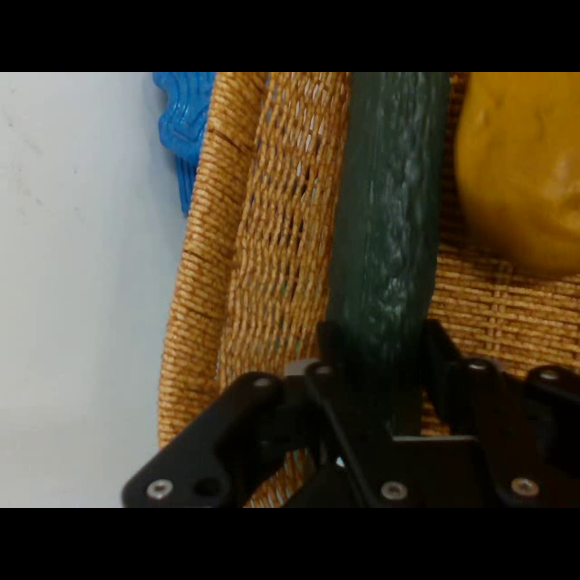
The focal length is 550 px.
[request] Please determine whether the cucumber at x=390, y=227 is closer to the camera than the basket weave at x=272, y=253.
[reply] Yes
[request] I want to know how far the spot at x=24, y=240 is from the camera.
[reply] ~0.318 metres
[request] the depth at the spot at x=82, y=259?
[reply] ~0.351 metres
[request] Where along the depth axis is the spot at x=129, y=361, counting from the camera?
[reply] ~0.367 metres
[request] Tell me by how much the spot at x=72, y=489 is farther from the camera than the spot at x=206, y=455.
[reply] ~0.198 metres
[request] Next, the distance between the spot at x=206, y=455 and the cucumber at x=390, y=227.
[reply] ~0.097 metres
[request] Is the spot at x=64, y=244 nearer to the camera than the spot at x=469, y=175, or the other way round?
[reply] The spot at x=469, y=175
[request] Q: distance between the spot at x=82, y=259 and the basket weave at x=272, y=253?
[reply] ~0.174 metres
